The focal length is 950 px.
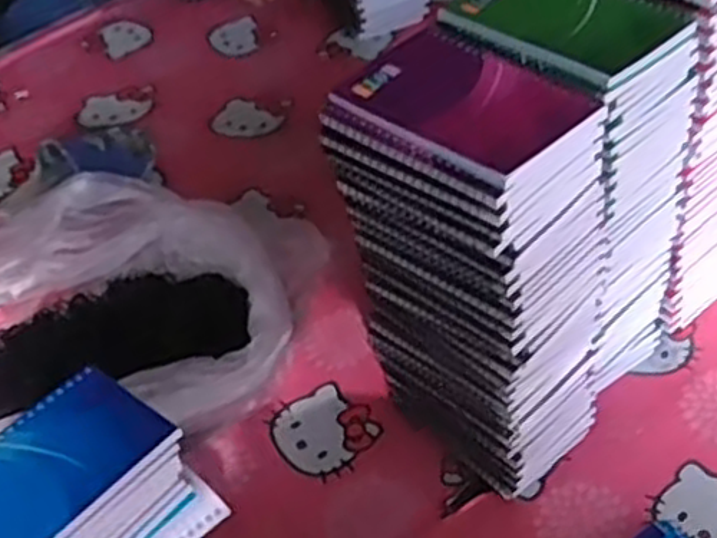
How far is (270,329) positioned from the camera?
0.708 metres

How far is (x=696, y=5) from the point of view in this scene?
0.558m

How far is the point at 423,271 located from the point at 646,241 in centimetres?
17.0

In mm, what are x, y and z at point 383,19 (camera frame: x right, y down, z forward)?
(38, -281, 1144)

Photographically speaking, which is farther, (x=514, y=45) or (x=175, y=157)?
(x=175, y=157)

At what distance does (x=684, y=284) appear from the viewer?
2.326 ft

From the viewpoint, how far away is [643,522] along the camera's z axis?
0.622m

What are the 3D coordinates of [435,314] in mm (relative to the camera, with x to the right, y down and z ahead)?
(50, 30, 586)

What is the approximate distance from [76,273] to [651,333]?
1.688 ft

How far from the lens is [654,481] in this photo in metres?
0.646

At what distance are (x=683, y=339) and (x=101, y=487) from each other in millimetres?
459

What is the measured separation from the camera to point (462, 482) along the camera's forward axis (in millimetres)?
676

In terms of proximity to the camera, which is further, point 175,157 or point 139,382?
point 175,157

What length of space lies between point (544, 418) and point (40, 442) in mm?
310

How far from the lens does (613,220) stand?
57.4 centimetres

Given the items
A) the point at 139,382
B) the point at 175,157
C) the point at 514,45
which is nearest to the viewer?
the point at 514,45

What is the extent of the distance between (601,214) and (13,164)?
731mm

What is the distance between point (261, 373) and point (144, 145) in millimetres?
416

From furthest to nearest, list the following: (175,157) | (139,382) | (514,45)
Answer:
(175,157), (139,382), (514,45)

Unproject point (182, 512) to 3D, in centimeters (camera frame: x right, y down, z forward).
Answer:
(-9.8, 14.2, 55.3)

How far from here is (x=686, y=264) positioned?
0.694 meters

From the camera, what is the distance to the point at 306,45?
3.830 feet

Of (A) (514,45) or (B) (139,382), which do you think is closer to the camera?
(A) (514,45)
